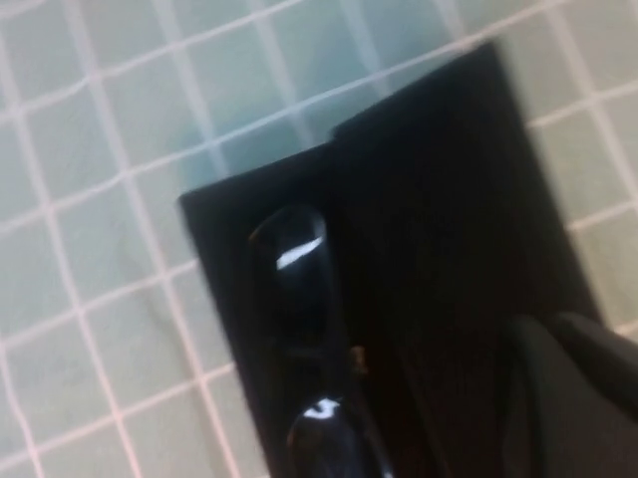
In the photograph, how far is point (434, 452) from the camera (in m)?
0.234

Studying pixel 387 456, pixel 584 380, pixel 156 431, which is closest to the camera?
pixel 584 380

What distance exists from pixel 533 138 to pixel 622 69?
0.056 meters

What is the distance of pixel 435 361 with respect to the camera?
0.776 ft

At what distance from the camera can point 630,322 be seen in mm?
278

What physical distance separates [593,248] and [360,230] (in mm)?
118

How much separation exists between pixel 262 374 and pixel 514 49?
0.653 feet

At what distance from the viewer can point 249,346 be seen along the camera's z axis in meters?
0.243

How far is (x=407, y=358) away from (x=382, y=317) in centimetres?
1.9

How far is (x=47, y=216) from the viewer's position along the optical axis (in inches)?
11.79

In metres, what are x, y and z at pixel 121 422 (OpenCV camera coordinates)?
(-0.091, 0.079, 0.282)

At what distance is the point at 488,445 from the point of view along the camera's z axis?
0.763ft

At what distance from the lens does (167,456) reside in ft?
0.914

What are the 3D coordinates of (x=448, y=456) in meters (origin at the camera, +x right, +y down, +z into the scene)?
(0.050, 0.079, 0.234)

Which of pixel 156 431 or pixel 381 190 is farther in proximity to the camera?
pixel 156 431

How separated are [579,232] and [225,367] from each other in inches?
6.98

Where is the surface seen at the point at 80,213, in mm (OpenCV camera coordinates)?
(-116, -19, 298)

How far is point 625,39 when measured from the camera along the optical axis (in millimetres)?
298

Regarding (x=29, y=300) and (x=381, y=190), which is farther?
(x=29, y=300)

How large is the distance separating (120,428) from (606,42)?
0.297m

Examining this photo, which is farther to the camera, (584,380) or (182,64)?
(182,64)

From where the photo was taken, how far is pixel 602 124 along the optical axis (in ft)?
0.958

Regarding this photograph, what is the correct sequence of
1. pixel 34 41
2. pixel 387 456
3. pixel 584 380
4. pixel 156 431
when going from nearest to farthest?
pixel 584 380
pixel 387 456
pixel 156 431
pixel 34 41
